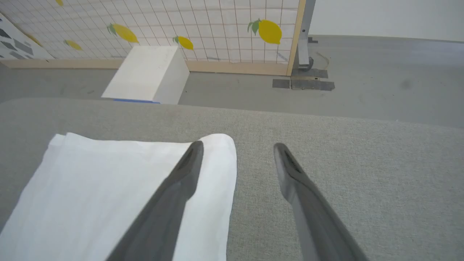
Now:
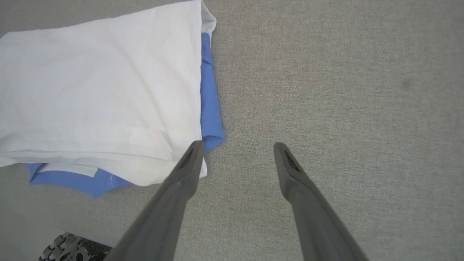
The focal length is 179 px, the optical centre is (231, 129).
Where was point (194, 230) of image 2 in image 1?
out of view
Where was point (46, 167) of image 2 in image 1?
out of view
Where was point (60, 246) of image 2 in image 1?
out of view
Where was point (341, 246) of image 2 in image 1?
on the gripper
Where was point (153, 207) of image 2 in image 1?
on the gripper
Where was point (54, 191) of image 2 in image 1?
out of view
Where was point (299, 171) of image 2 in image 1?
on the gripper
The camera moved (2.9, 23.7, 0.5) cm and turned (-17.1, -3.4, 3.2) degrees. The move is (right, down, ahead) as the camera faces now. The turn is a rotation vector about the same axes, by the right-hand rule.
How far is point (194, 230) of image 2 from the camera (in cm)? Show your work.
Match in image 1: out of view, so can't triangulate
Estimated depth ≈ 18.1 cm
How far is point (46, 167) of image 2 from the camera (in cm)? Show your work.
Match in image 1: out of view, so can't triangulate
Estimated depth ≈ 22.4 cm
